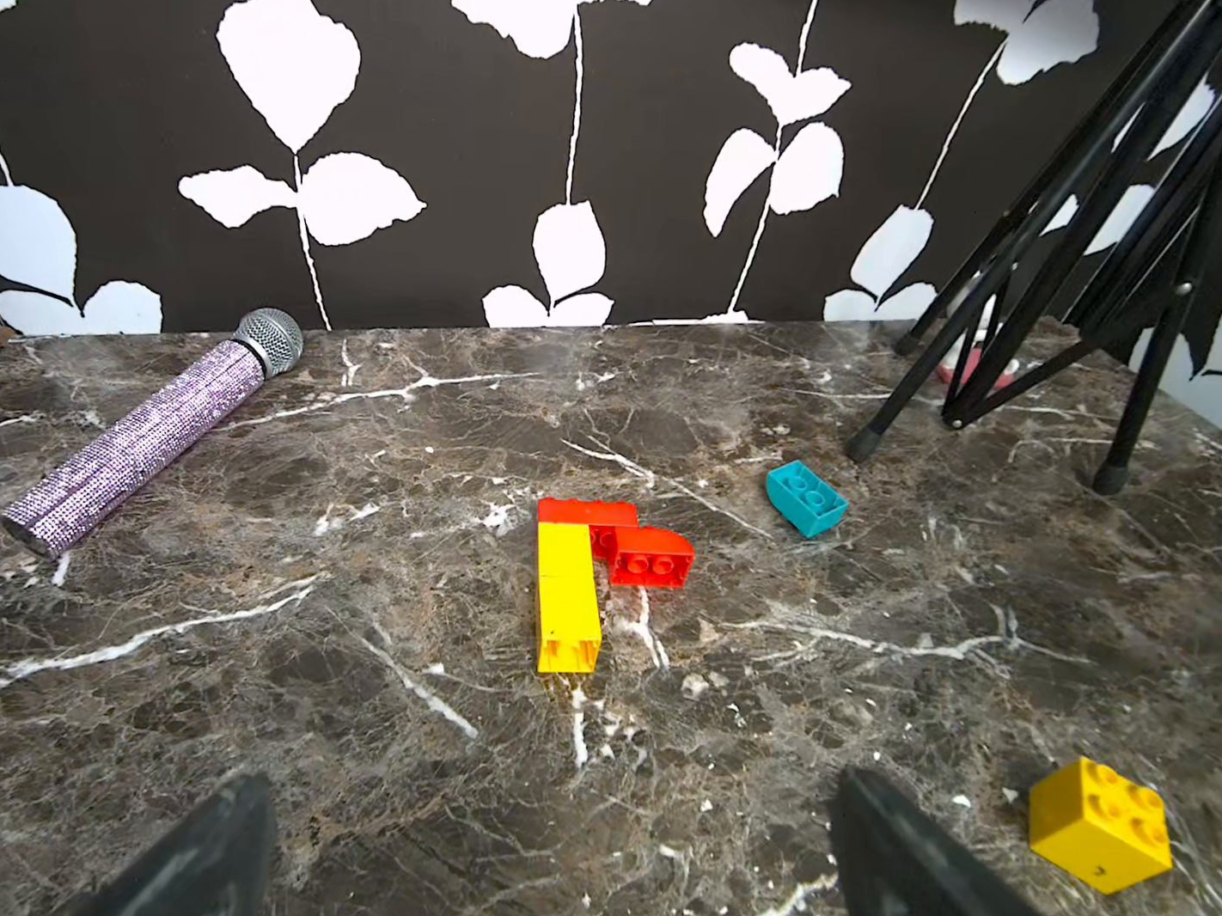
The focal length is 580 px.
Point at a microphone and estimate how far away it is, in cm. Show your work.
Pixel: (102, 474)
Opposite edges: (22, 541), (295, 320)
Apparent size = √((295 - 22)² + (541 - 320)²) = 351 px
Actual size ≈ 22.9 cm
Depth = focal length × actual size / apparent size = 580 × 22.9 / 351 = 37.8 cm
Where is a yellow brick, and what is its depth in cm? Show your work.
Pixel: (1093, 815)
Opposite edges: (1074, 875), (1128, 781)
Apparent size = √((1128 - 1074)² + (875 - 781)²) = 108 px
Actual size ≈ 4.8 cm
Depth = focal length × actual size / apparent size = 580 × 4.8 / 108 = 25.8 cm
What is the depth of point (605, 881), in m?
0.254
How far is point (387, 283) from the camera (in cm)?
56.4
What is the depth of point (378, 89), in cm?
46.4
